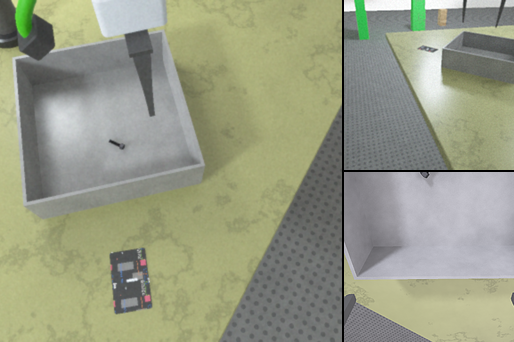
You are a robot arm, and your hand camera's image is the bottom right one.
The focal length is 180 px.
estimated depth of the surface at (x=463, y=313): 38.4 cm
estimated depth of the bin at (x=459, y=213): 24.6 cm
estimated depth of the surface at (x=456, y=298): 35.5 cm
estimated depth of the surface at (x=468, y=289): 33.8 cm
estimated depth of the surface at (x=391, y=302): 36.9 cm
